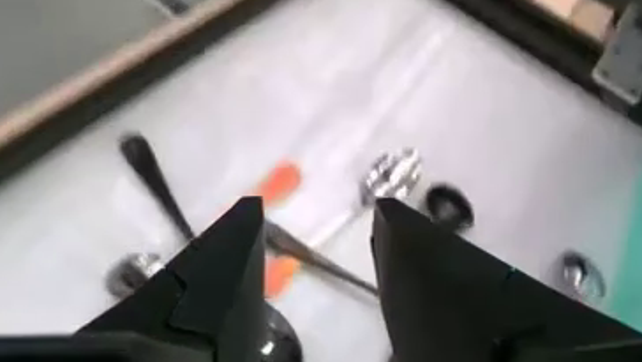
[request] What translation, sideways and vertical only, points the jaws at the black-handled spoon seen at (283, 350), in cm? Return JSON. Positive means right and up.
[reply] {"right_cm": -0.2, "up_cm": -17.7}
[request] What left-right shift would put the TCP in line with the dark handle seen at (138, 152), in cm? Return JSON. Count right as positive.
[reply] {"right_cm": -10.2}
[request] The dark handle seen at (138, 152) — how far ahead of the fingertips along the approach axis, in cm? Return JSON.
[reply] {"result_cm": 27.7}
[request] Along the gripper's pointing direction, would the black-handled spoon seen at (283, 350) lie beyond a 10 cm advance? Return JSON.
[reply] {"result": true}
